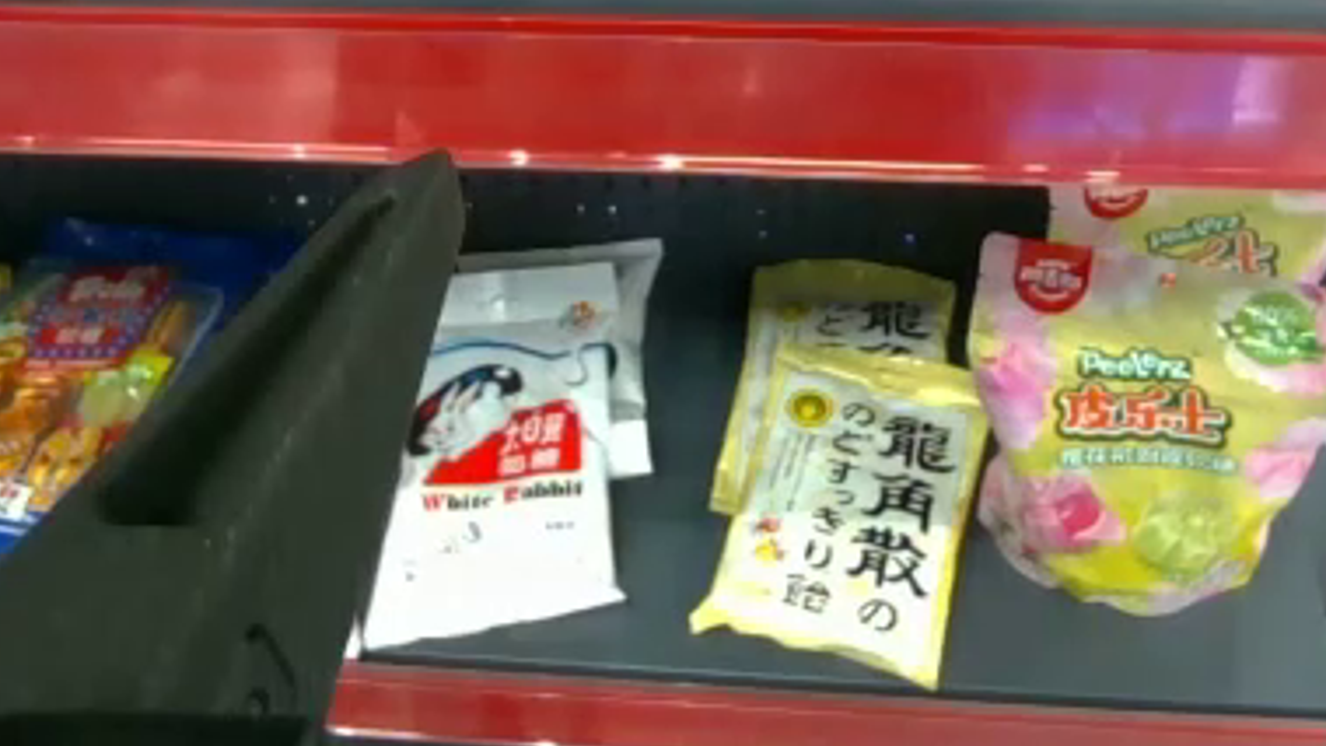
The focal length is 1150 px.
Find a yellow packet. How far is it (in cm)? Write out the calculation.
Location: (837, 562)
Edges: (813, 649), (884, 360)
Size in pixels = sqrt((884 - 813)^2 + (649 - 360)^2) = 298 px
True size ≈ 17.3 cm
Distance = focal length * true size / size in pixels = 1150 * 17.3 / 298 = 66.8 cm
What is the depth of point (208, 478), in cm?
8.5
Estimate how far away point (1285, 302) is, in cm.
51.4
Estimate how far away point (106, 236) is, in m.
0.78
